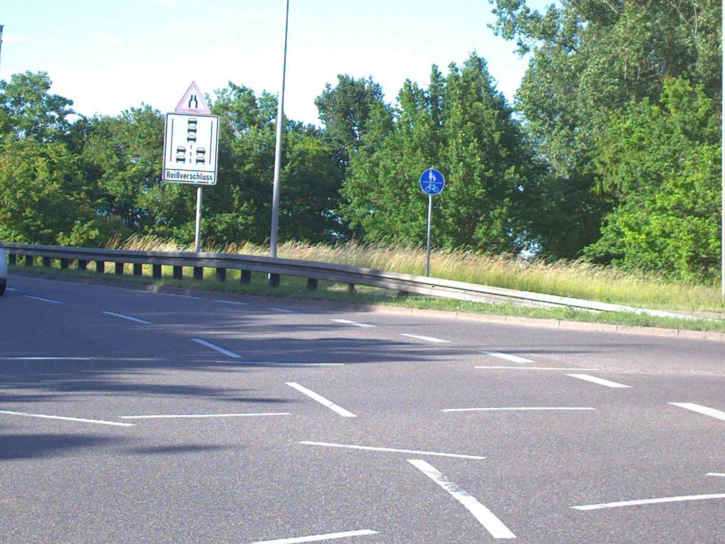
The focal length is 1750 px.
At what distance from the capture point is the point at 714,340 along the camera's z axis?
26495 mm

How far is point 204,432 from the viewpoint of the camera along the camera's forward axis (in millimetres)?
13634

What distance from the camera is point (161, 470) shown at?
455 inches

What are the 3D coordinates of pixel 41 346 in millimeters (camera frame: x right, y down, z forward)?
(-4042, 927, 21932)

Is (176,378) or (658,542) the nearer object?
(658,542)

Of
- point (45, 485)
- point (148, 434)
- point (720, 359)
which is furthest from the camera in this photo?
point (720, 359)

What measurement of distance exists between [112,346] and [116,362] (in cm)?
255

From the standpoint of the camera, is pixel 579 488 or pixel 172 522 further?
pixel 579 488

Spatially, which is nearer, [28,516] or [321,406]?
[28,516]

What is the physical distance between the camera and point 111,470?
11.4 m

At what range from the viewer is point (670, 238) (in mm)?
79515

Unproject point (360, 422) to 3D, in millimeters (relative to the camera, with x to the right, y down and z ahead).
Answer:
(-15, 1259, 14694)

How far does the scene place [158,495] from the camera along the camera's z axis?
10.4 metres

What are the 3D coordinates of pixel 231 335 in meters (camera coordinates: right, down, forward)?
(-1.86, 0.89, 24.67)

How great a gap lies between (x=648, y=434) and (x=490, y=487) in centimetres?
380

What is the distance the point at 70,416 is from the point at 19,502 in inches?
177

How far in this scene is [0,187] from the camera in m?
71.2

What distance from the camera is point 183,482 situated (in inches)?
429

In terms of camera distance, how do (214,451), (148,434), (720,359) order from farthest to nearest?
(720,359) > (148,434) > (214,451)

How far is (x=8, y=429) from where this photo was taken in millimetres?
13464

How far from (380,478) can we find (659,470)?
2044mm

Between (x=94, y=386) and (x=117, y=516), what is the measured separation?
736 centimetres

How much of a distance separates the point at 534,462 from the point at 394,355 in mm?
9365
